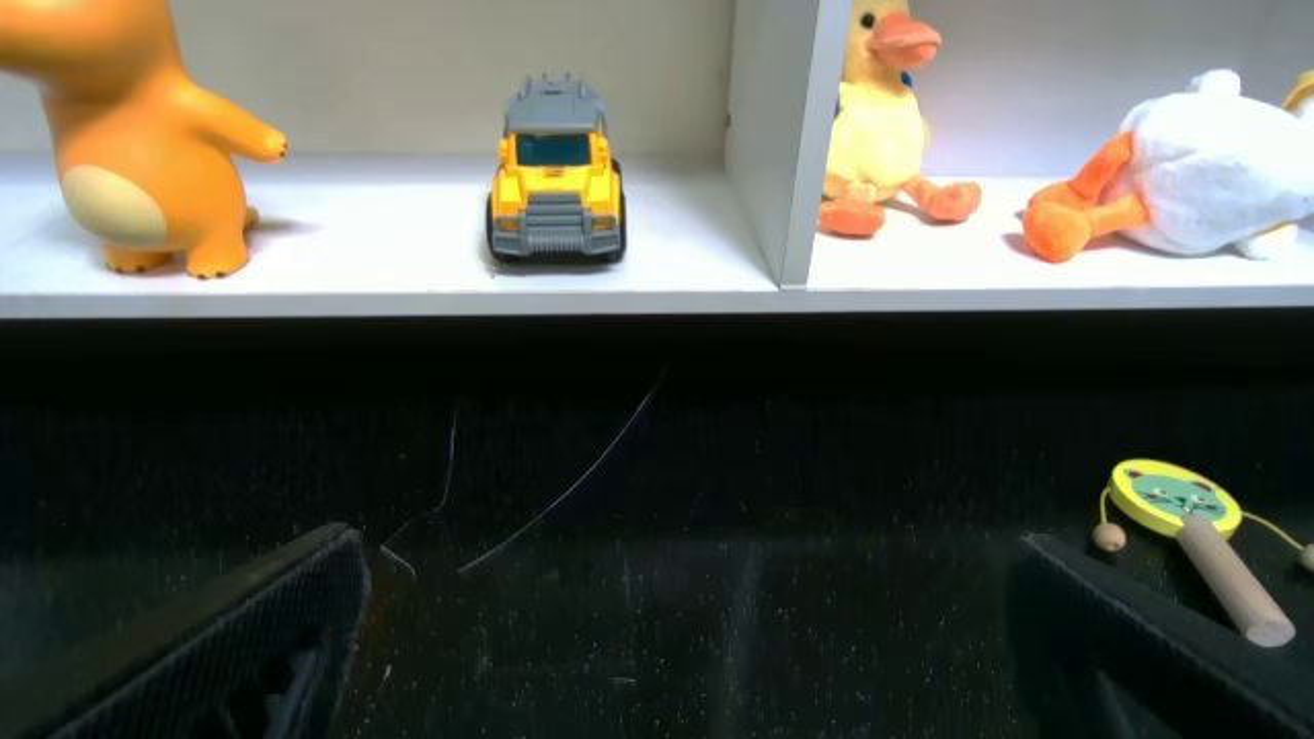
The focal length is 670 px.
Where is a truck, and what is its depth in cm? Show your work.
Position in the image: (553, 173)
Edge pixels: (497, 169), (619, 169)
Span in the image = 619 - 497 = 122 px
Physical span ≈ 5.2 cm
Depth = focal length * physical span / span in the image = 670 * 5.2 / 122 = 28.6 cm
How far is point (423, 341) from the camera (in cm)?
43.6
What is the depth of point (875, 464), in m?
0.346
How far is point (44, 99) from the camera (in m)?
0.249
